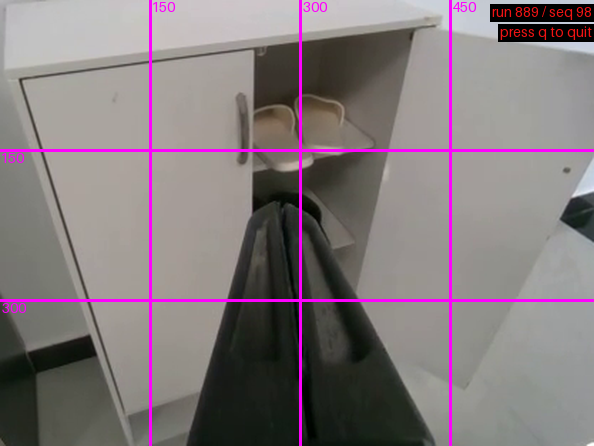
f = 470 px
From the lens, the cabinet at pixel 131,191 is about 57.9 centimetres away.
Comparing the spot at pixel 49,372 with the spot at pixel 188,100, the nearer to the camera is the spot at pixel 188,100.
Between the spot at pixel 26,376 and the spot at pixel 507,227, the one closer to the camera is the spot at pixel 507,227.
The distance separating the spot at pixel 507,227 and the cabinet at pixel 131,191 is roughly 55.3 centimetres.
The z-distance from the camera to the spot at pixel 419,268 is 85.1 centimetres.
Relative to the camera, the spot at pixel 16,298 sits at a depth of 90.7 centimetres.
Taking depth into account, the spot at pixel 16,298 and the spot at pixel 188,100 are 65.5 centimetres apart.
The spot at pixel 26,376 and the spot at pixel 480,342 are 92.1 centimetres apart.
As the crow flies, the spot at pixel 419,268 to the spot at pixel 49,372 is 87.2 centimetres.
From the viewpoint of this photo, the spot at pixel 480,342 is 85.4 centimetres away.
